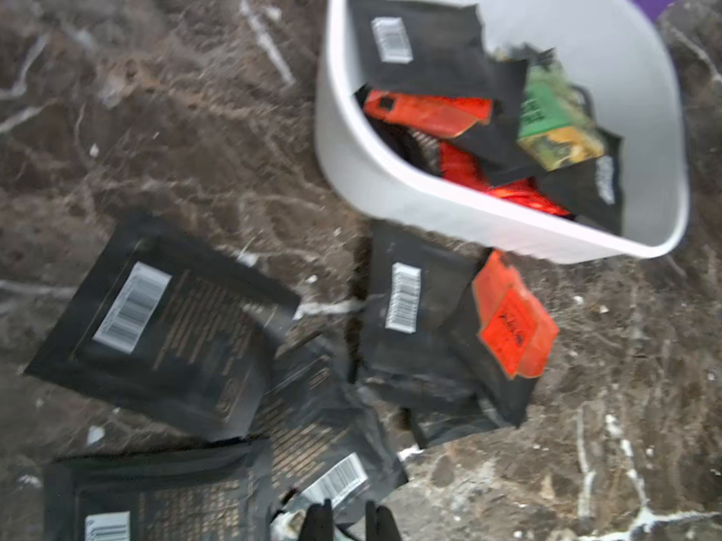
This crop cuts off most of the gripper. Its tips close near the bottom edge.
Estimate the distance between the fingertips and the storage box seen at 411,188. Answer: 12.3 centimeters away.
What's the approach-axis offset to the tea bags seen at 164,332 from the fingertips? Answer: Still 8.1 centimeters.
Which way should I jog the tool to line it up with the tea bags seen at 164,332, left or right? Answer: Left, that's it.
